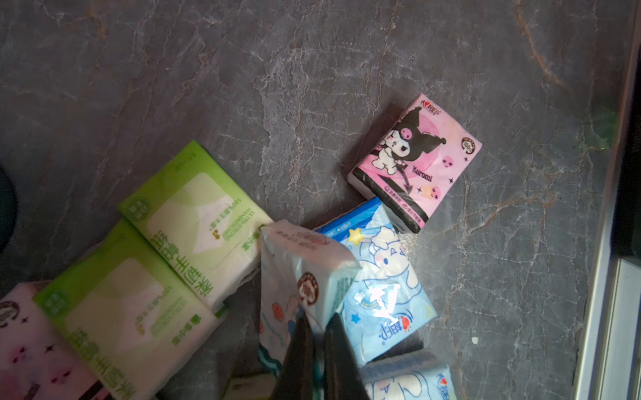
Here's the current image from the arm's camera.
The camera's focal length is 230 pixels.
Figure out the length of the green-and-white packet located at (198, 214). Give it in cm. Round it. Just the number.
7
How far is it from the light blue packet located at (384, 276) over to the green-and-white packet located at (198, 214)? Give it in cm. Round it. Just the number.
11
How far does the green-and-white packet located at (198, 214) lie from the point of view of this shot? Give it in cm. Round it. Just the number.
12
